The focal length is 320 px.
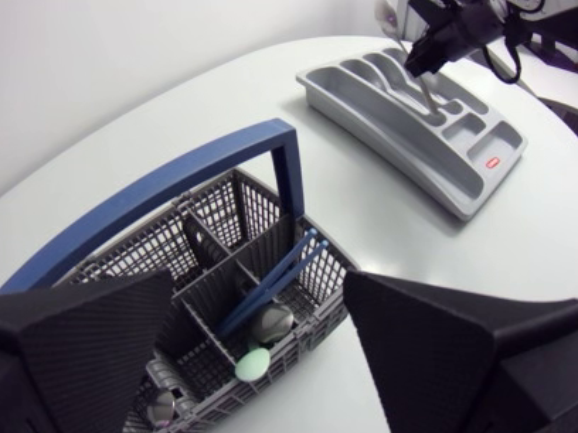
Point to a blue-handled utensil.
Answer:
(284, 263)

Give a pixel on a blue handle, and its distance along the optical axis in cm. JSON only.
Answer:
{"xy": [173, 191], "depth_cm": 14.2}

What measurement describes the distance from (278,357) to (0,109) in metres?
0.562

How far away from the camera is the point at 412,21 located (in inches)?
29.10

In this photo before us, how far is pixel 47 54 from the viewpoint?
368 millimetres

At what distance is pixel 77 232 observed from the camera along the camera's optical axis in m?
0.121

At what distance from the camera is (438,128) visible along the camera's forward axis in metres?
0.445

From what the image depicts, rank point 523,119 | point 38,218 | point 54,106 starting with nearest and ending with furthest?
point 38,218
point 54,106
point 523,119

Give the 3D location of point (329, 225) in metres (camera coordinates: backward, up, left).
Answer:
(-0.392, -0.011, -0.050)

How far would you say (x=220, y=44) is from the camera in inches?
25.13

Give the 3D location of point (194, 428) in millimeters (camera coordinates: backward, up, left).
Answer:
(-182, -149, 61)

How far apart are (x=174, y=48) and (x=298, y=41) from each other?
12.98 inches

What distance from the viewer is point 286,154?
19.0 centimetres

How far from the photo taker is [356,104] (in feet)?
1.765

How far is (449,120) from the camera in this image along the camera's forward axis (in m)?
0.459

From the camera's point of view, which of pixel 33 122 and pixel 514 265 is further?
pixel 33 122

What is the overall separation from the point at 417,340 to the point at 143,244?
24.2cm

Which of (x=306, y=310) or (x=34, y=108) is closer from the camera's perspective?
(x=306, y=310)

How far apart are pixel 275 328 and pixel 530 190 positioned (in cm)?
49.2
